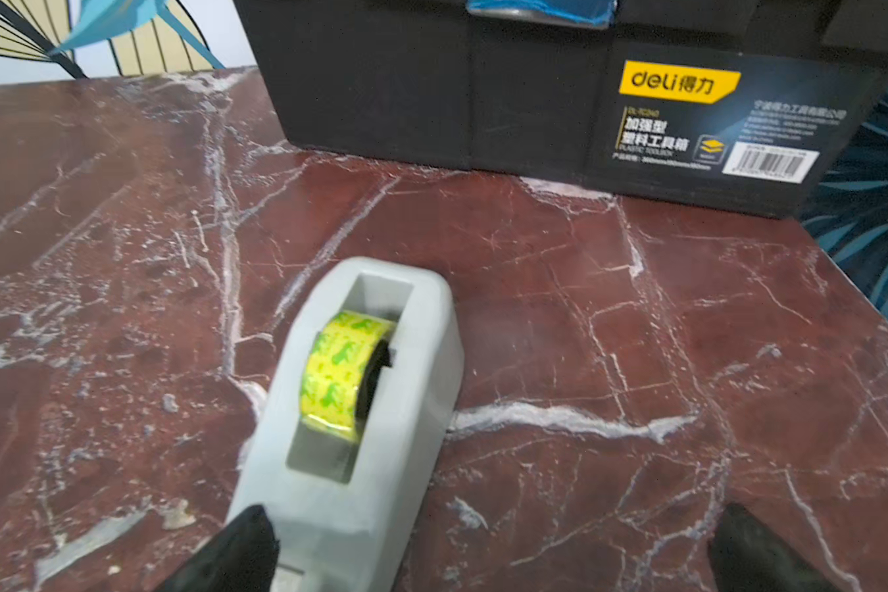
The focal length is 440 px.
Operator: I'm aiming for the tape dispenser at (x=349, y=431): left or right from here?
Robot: left
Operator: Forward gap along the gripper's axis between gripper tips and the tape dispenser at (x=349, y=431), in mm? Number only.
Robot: 40
